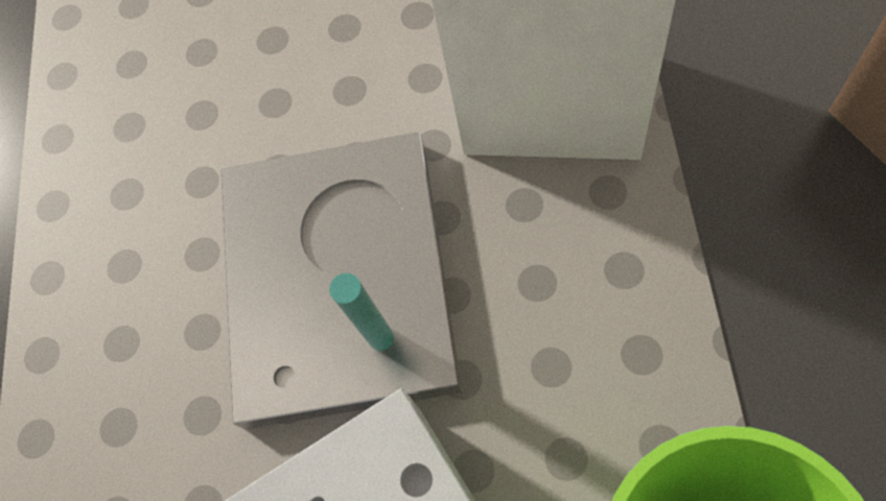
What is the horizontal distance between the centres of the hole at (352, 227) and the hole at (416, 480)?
10.6 centimeters
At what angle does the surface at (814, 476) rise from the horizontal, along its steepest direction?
83°
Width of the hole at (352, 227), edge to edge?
4.2 centimeters
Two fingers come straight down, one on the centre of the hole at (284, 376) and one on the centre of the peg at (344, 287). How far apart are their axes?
3.9 centimeters
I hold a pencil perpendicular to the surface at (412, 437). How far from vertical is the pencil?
0°
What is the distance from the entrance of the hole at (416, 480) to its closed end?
0.7 centimeters
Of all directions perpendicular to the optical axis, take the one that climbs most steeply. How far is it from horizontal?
22°
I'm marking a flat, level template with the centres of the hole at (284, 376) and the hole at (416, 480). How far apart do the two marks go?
6.9 centimeters
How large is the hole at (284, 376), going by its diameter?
0.8 centimeters
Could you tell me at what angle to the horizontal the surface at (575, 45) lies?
90°
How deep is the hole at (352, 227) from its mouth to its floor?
0.3 centimeters
